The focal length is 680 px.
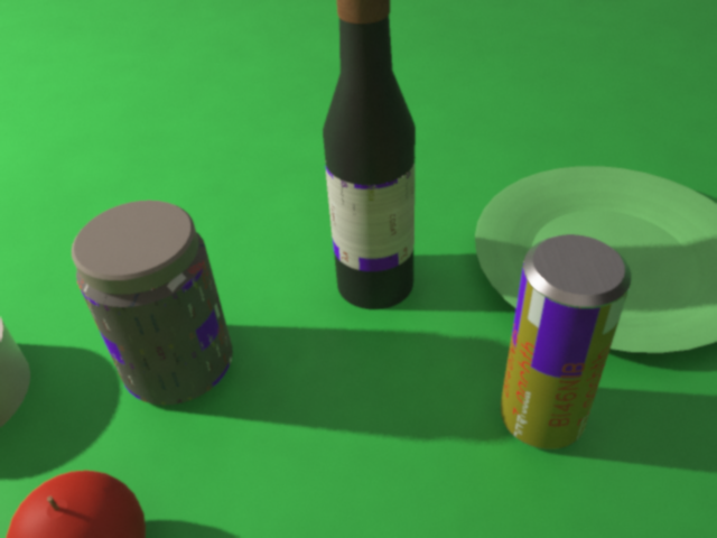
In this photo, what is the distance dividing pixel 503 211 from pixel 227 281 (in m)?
0.233

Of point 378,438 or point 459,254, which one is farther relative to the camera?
point 459,254

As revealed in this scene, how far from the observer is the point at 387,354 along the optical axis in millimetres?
481

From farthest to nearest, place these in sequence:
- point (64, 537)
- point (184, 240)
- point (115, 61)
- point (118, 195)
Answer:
point (115, 61), point (118, 195), point (184, 240), point (64, 537)

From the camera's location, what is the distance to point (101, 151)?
0.689m

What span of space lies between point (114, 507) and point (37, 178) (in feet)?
1.373

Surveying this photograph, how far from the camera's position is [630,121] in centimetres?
68.3

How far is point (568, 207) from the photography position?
1.903ft

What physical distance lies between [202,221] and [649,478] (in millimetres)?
401

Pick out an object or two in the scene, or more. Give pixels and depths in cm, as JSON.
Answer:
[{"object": "can", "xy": [561, 337], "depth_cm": 34.7}, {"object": "jar", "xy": [154, 300], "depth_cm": 38.8}, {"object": "plate", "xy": [633, 224], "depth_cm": 56.3}, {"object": "bottle", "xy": [370, 164], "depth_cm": 42.3}]

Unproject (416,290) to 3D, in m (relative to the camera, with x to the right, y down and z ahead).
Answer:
(0.044, 0.017, 0.525)

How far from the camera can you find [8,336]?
0.457 meters

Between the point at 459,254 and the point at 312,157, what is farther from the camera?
the point at 312,157

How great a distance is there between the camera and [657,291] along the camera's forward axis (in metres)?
0.507

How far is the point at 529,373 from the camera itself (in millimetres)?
378

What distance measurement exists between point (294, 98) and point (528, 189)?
296 mm

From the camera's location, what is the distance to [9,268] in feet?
1.857

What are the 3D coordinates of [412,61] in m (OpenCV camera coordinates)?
(0.064, -0.243, 0.799)
